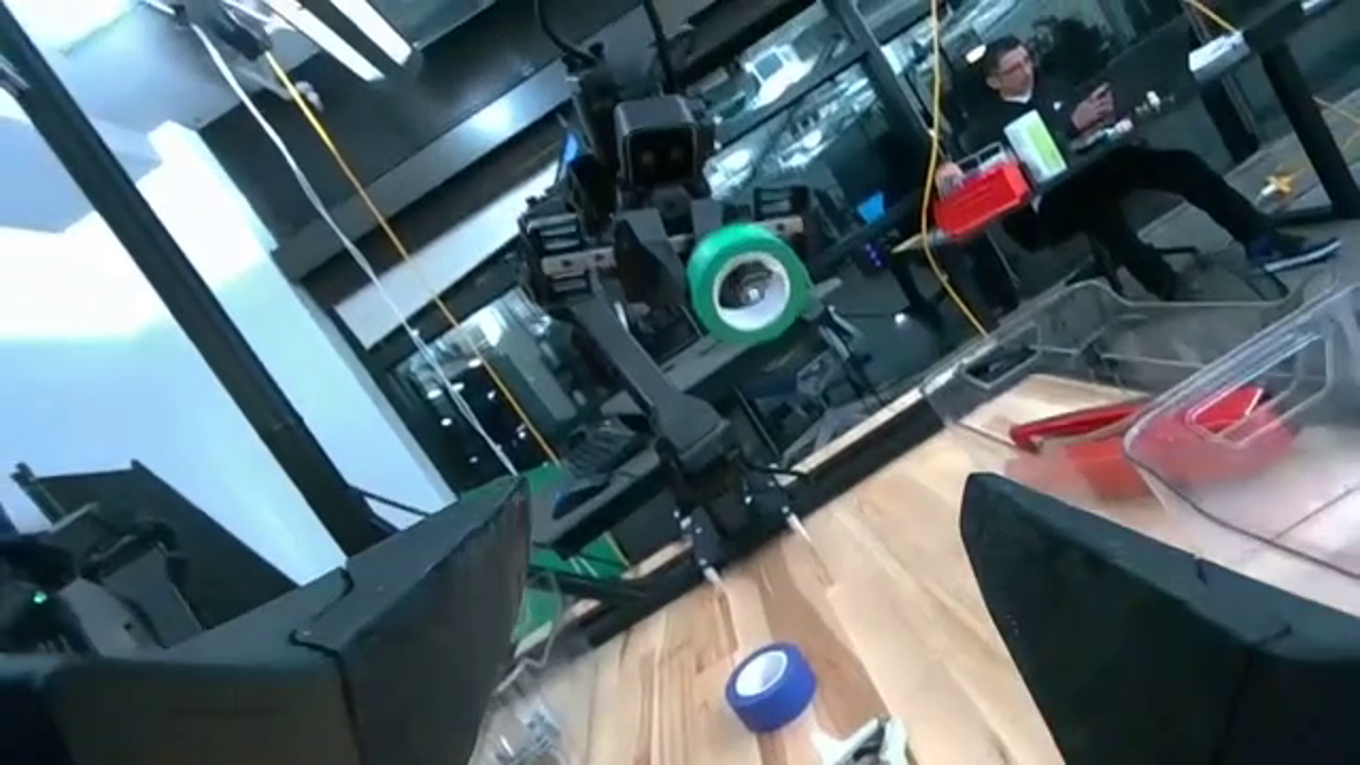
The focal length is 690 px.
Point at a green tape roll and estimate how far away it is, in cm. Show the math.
Position in the image: (738, 253)
Edge pixels: (701, 242), (786, 327)
Span in pixels = sqrt((786 - 701)**2 + (327 - 242)**2) = 120 px
Actual span ~ 6.5 cm
Distance from the camera = focal length * actual span / span in pixels = 690 * 6.5 / 120 = 37.4 cm
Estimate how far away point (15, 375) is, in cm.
264.8
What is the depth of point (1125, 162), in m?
2.613
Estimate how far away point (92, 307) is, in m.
2.904
